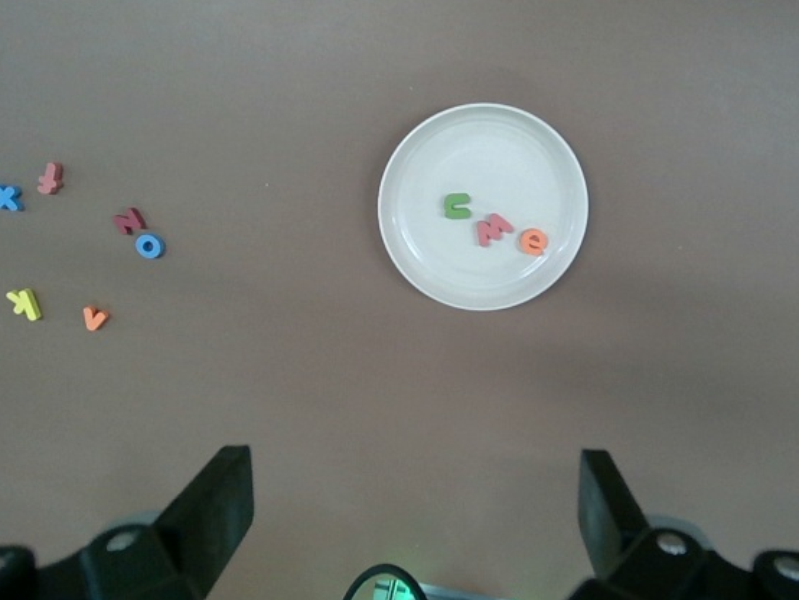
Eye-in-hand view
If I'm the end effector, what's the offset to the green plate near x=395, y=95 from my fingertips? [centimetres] There isn't a green plate in this view.
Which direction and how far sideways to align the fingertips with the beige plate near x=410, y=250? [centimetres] 3.3 cm left
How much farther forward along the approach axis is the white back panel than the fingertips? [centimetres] There isn't a white back panel in this view.
